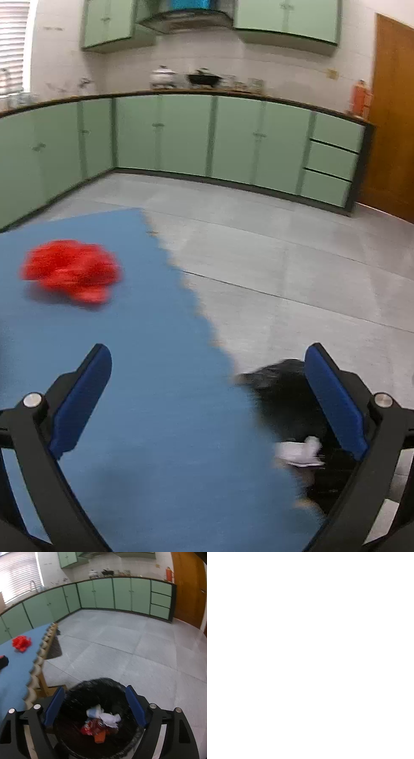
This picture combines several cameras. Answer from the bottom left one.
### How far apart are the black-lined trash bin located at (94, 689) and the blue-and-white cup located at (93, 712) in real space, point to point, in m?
0.168 meters

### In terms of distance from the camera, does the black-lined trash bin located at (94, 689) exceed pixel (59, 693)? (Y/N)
Y

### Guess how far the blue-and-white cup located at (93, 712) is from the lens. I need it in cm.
45.2 centimeters

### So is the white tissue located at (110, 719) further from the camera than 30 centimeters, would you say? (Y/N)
Y

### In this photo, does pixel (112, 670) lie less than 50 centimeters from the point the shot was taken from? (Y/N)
N

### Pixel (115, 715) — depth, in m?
0.418 meters

